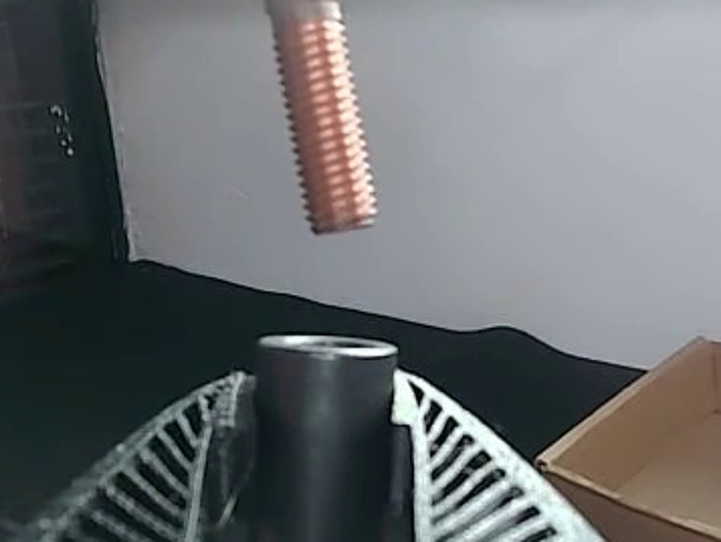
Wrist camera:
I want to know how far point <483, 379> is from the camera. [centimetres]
52.7
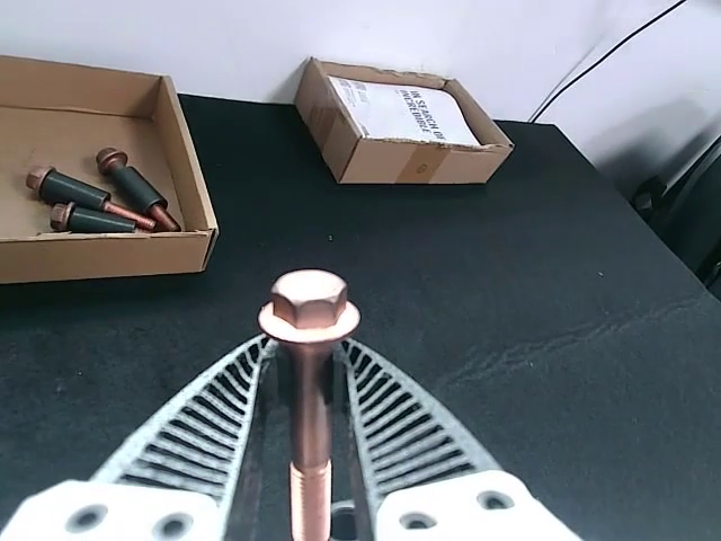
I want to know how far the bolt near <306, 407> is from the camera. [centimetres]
12.5
